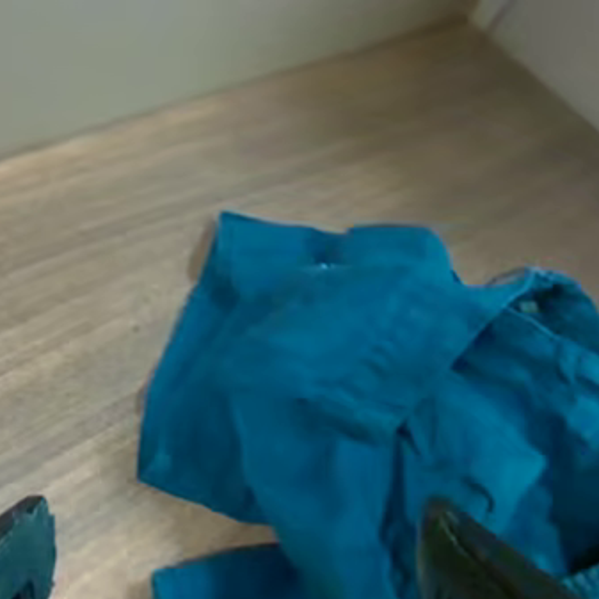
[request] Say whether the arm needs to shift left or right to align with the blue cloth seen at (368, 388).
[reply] right
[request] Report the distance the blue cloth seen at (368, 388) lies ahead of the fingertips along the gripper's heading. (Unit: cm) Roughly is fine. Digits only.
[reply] 18
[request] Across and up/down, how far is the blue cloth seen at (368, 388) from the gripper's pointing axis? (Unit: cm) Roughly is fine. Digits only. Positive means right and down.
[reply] 7, 9
